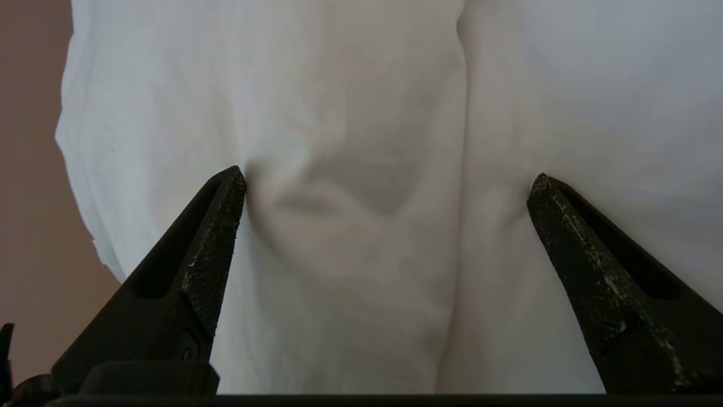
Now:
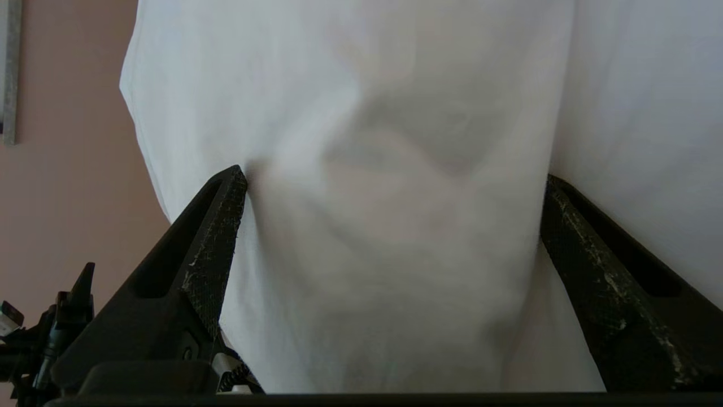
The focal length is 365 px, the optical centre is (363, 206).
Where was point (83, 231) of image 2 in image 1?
out of view
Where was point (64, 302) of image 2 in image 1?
out of view
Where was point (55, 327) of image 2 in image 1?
out of view
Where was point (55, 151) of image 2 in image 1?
out of view
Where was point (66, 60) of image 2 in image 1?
out of view
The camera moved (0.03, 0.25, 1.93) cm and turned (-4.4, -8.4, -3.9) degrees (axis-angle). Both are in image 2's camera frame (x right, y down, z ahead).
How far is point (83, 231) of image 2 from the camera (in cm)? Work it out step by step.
Same point in image 1: out of view, so can't triangulate
Depth ~ 87.4 cm
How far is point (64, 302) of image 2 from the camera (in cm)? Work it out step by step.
Same point in image 1: out of view, so can't triangulate
Depth ~ 49.9 cm
